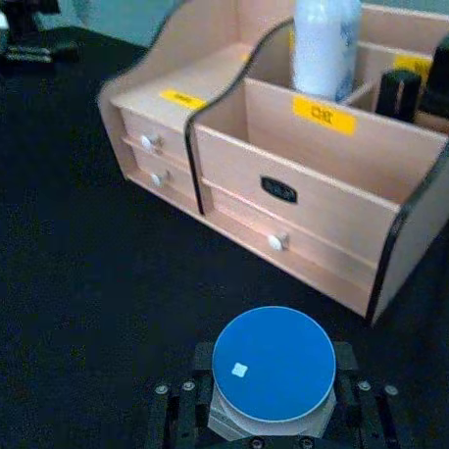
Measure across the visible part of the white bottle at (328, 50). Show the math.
Real size ≈ 4.1 cm
Edge pixels: (295, 49), (356, 51)
Size in pixels = √((356 − 295)² + (51 − 49)²) = 61 px
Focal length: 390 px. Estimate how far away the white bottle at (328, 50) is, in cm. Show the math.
Depth = focal length × real size ÷ size in pixels = 390 × 4.1 ÷ 61 = 26.2 cm
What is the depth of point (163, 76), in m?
0.36
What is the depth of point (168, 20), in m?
0.35
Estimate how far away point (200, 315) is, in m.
0.27
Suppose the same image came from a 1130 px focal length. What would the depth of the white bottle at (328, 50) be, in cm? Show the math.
Depth = focal length × real size ÷ size in pixels = 1130 × 4.1 ÷ 61 = 76.0 cm
